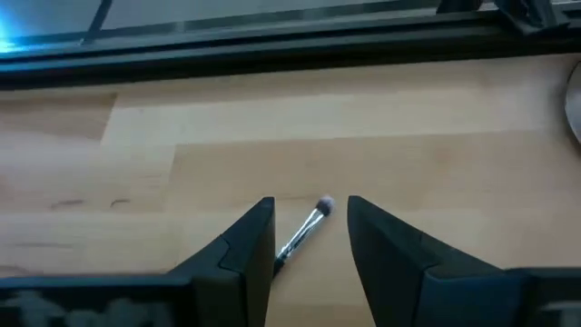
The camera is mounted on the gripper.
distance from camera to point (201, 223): 15.8cm
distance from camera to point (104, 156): 18.7cm
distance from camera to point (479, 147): 15.5cm
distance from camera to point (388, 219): 8.4cm
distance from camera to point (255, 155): 17.2cm
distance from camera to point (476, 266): 6.0cm
